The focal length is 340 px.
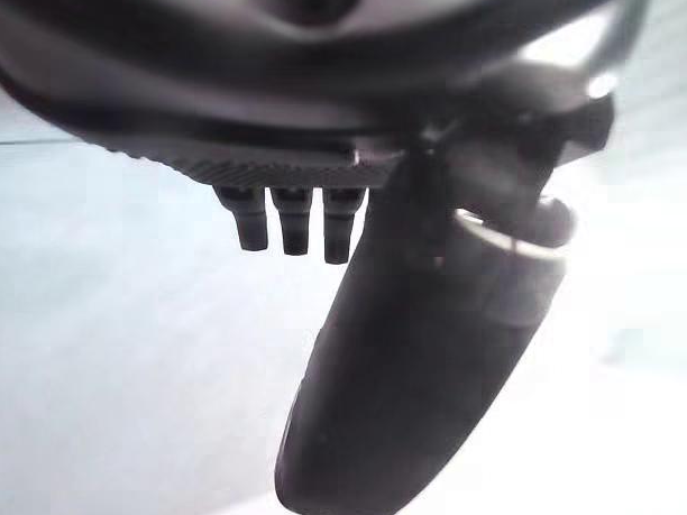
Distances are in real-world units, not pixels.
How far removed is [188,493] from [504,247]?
1017 millimetres

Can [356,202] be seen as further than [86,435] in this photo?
No

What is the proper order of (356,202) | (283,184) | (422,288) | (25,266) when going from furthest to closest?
(25,266) → (356,202) → (283,184) → (422,288)

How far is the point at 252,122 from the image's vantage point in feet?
0.256

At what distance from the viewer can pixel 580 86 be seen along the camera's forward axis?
2.24 inches

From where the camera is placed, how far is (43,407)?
0.598 metres

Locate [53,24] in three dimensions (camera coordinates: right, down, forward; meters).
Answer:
(-0.050, -0.040, 0.058)

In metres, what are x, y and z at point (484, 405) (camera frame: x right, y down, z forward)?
(0.025, 0.027, 0.061)

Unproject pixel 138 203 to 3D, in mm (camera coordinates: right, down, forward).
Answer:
(-370, -97, 613)

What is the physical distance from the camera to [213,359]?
744 mm

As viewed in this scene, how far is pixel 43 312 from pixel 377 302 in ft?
2.400

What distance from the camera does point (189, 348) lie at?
0.712m

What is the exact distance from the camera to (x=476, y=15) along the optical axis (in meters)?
0.054

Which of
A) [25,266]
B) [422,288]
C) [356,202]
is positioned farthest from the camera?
[25,266]

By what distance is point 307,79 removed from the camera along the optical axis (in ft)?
0.226

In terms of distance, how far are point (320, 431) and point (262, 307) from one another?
0.722 meters

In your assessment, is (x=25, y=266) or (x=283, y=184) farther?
(x=25, y=266)

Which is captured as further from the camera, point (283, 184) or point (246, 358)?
point (246, 358)

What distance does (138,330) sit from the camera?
655 mm

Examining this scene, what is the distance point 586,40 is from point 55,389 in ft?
2.732

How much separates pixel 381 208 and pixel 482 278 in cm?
2.1

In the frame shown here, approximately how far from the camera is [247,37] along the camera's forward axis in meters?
0.066
